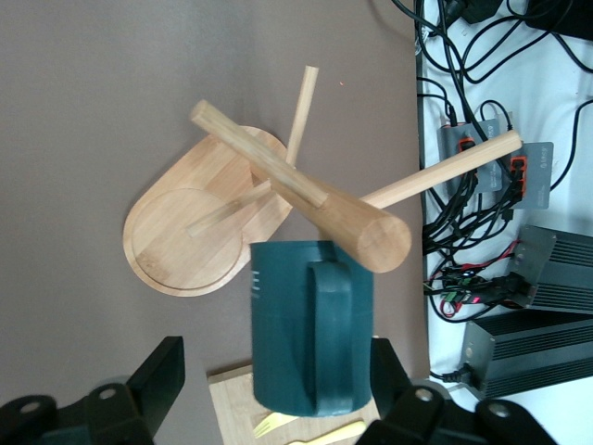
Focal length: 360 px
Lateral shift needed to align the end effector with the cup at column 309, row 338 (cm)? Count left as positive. -1.6
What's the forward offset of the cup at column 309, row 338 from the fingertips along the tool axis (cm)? 2.3
